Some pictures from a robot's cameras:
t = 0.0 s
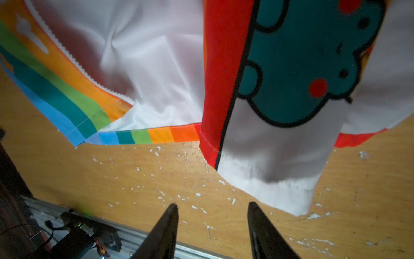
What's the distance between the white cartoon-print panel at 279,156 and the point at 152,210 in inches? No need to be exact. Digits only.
11
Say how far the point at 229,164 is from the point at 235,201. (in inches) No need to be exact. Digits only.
4
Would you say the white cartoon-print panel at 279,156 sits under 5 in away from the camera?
Yes.
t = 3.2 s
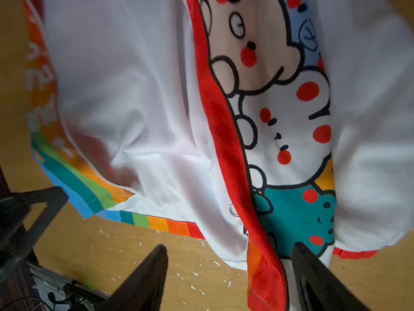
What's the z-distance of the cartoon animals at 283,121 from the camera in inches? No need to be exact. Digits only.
5
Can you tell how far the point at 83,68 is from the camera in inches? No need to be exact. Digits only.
8
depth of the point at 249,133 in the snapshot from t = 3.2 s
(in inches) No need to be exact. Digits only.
5
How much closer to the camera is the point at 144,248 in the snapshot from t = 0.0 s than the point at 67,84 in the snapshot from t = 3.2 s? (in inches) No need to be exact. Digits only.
6
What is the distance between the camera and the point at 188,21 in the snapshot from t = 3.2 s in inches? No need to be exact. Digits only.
6
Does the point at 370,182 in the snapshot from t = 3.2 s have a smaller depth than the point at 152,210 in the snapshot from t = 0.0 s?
Yes.
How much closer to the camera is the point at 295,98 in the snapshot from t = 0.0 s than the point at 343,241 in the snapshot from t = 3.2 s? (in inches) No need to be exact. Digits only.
2
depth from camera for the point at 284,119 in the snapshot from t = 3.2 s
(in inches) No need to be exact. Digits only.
5
